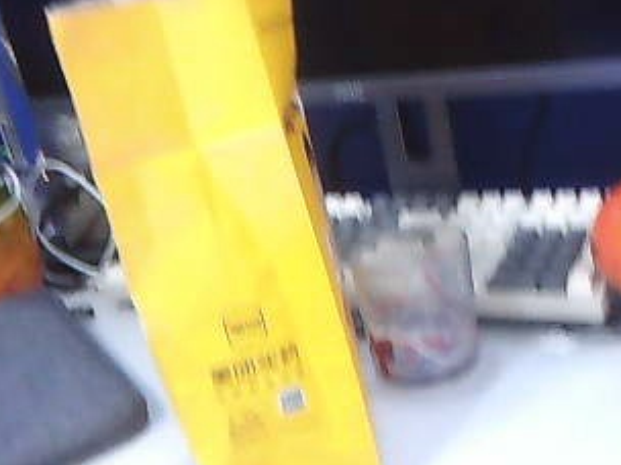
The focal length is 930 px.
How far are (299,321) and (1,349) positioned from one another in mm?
367

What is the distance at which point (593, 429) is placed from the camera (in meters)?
0.523

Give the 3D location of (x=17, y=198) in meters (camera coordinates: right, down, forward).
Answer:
(-0.252, -0.029, 0.843)

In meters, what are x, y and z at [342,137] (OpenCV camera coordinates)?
(0.029, -0.088, 0.865)

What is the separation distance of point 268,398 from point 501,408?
0.167 meters

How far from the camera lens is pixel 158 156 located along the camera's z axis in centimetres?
43.2

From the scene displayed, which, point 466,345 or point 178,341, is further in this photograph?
point 466,345

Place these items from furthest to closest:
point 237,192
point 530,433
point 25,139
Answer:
point 25,139 → point 530,433 → point 237,192

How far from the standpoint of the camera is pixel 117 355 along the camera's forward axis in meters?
0.756

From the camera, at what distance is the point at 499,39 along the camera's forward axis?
1.988ft

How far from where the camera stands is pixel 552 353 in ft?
2.004

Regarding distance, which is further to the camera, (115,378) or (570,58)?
(115,378)

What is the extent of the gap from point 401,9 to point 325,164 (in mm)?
276

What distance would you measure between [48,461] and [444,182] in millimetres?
378

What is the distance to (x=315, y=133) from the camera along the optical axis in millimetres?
881

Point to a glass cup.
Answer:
[415,298]

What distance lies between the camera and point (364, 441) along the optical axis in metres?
0.488

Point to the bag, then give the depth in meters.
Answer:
(213,249), 0.448 meters

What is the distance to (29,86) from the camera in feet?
2.709
